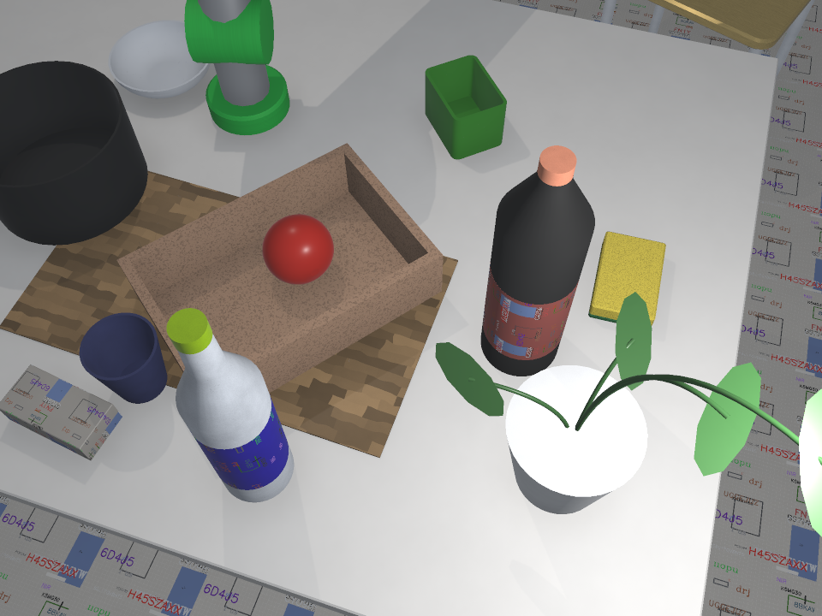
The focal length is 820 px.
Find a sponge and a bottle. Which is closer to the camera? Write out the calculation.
Sponge: pixel (627, 275), depth ≈ 94.5 cm
Bottle: pixel (229, 411), depth ≈ 66.9 cm
Depths: 66.9 < 94.5
Answer: bottle
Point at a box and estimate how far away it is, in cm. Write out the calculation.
Location: (60, 411)
Opposite edges: (12, 387), (108, 435)
Apparent span = √((108 - 12)² + (435 - 387)²) = 107 px
True span ≈ 11.6 cm
Depth = focal length · true span / apparent span = 820 · 11.6 / 107 = 88.9 cm
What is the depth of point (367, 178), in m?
0.957
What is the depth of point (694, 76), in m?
1.144
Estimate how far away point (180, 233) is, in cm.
91.9
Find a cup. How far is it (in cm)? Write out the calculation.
Location: (123, 355)
Opposite edges: (91, 326), (166, 382)
Apparent span = √((166 - 91)² + (382 - 326)²) = 94 px
True span ≈ 9.8 cm
Depth = focal length · true span / apparent span = 820 · 9.8 / 94 = 85.5 cm
